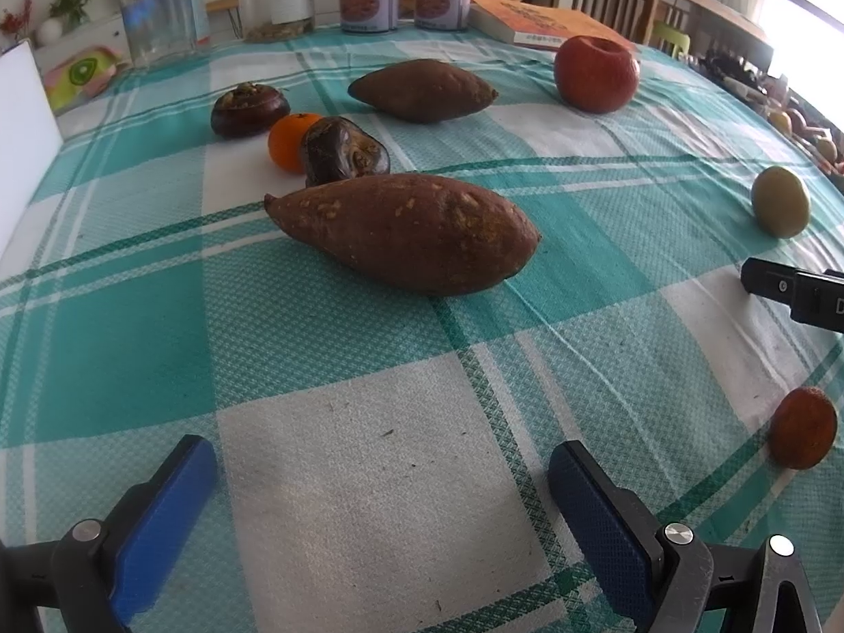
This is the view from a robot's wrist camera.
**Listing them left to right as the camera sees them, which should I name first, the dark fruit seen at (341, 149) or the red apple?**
the dark fruit

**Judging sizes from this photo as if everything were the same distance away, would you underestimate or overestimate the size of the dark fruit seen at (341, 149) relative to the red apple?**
overestimate

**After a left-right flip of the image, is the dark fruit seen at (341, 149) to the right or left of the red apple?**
right

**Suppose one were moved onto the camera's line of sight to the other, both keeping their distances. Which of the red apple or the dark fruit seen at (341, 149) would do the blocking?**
the dark fruit

